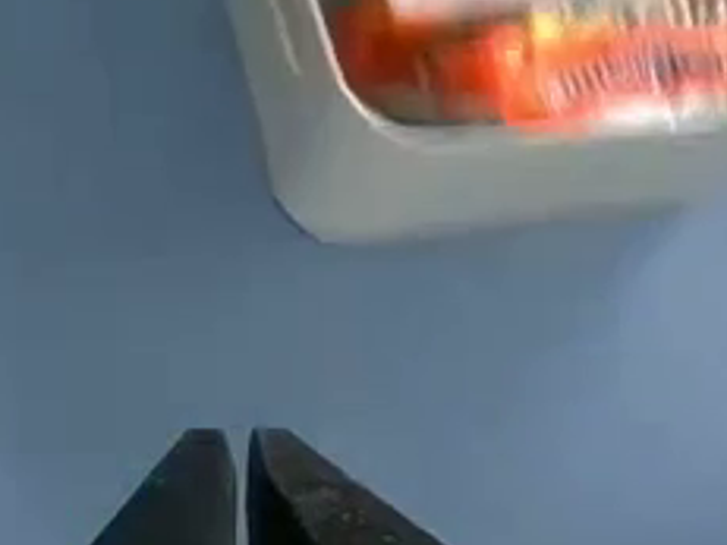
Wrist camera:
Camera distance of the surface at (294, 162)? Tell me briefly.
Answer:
Its depth is about 323 mm.
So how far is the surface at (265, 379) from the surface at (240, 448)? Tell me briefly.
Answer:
About 25 mm.
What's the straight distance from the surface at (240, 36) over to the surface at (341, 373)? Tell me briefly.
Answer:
Roughly 120 mm.
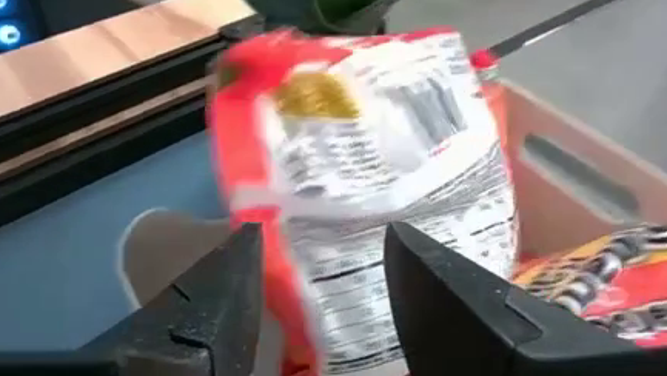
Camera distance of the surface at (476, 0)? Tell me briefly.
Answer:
Its depth is about 2360 mm.
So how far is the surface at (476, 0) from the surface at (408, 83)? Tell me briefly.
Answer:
About 2430 mm.
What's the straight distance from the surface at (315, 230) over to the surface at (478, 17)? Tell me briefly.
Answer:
Roughly 2337 mm.
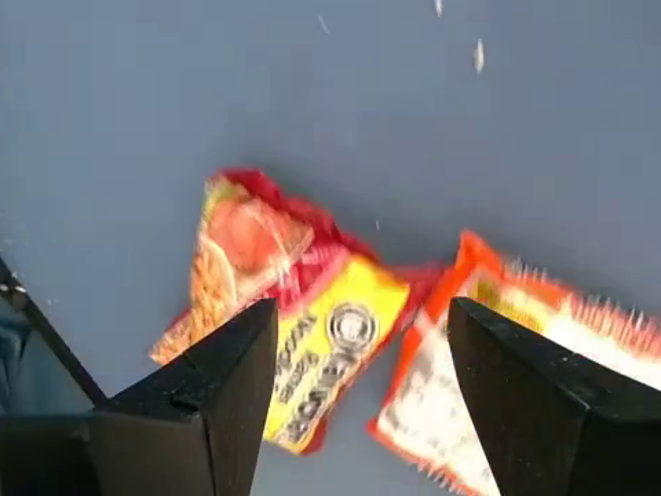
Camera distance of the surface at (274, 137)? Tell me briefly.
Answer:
Its depth is about 222 mm.
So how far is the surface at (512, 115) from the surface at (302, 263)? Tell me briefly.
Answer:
About 107 mm.
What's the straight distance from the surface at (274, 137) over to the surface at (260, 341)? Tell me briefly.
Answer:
Roughly 155 mm.
